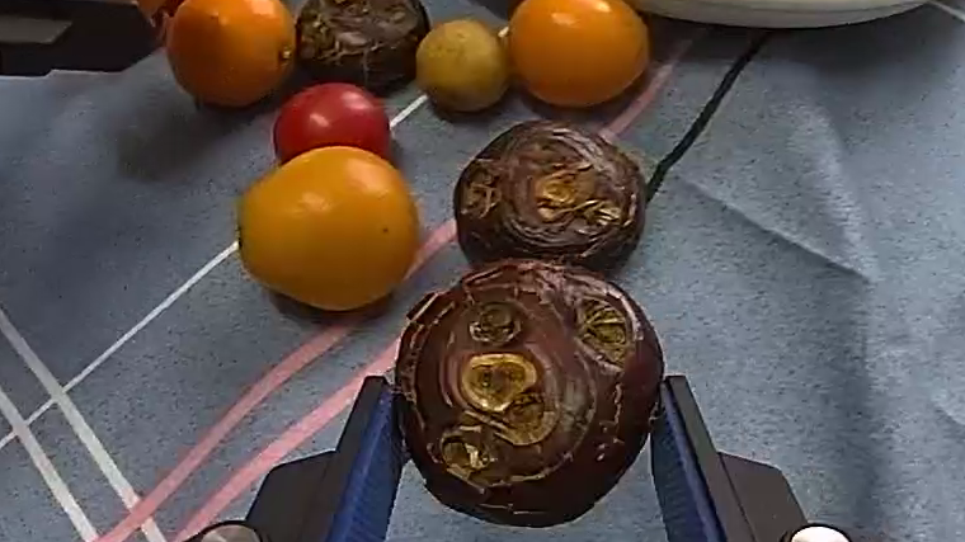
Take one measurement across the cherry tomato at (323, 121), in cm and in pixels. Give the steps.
Real size ~ 3.0 cm
Opposite edges: (274, 125), (388, 118)
Size in pixels = sqrt((388 - 274)**2 + (125 - 118)**2) = 114 px
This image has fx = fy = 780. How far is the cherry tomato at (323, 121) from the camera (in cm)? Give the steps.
Distance from the camera = focal length * real size / size in pixels = 780 * 3.0 / 114 = 20.5 cm
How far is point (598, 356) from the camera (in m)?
0.112
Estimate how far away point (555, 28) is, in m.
0.205
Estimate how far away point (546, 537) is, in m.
0.147
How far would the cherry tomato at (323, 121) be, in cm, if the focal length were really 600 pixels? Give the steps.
Distance from the camera = focal length * real size / size in pixels = 600 * 3.0 / 114 = 15.8 cm
